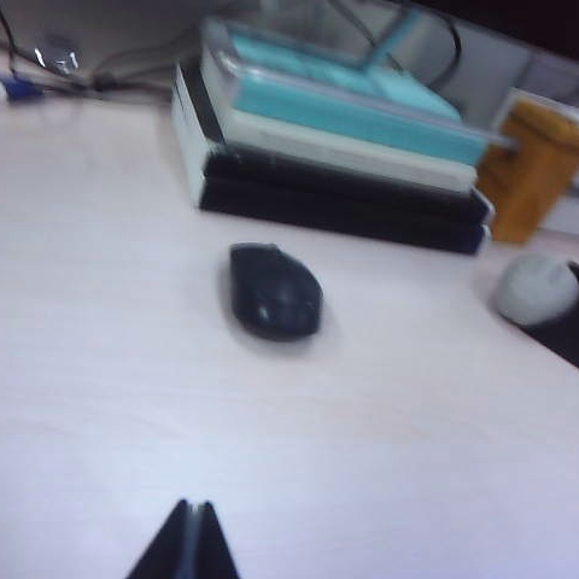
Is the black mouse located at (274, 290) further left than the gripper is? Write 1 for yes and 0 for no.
0
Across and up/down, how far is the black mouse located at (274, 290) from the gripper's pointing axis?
right 1 inch / down 3 inches
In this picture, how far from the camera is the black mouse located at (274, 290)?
13 inches
